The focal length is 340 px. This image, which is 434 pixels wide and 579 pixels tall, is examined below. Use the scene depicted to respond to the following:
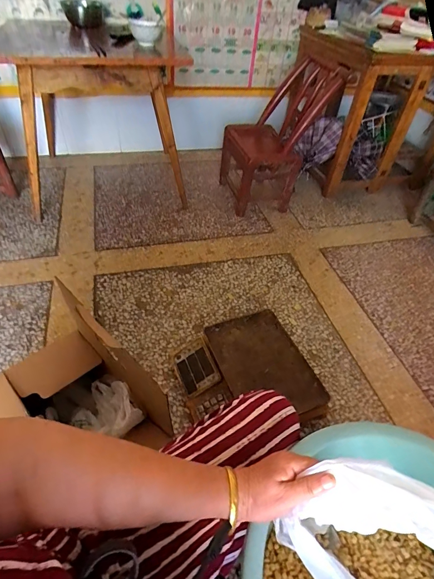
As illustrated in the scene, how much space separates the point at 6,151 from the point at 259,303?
2063mm

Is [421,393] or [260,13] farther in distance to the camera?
[260,13]

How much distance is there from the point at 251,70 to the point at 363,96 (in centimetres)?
64.6

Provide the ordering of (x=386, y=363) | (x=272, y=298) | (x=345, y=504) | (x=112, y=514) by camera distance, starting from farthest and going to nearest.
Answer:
(x=272, y=298), (x=386, y=363), (x=345, y=504), (x=112, y=514)

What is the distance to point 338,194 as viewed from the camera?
198.2 centimetres

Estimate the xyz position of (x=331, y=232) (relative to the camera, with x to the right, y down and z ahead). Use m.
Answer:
(0.681, -0.335, 2.002)

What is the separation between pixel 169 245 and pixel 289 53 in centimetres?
125.1

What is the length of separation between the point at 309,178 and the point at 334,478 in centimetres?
182.7

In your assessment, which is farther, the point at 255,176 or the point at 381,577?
the point at 255,176

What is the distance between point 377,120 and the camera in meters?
1.789

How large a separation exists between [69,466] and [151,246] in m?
1.271

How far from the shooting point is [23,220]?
5.672ft

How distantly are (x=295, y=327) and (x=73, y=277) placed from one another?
0.949 m

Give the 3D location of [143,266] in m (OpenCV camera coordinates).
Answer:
(-0.317, -0.097, 1.452)

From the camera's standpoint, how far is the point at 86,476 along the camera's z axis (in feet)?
0.969

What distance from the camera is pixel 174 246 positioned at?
1.491 m

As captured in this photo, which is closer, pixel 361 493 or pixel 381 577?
pixel 361 493

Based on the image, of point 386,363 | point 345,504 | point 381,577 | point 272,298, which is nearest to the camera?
point 345,504

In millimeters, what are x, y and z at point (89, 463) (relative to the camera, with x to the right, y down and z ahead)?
(-113, 155, 301)

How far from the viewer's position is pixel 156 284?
132.7cm

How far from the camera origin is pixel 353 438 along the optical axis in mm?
466

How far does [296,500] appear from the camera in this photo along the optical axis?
344mm

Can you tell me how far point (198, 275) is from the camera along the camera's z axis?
1.368 metres
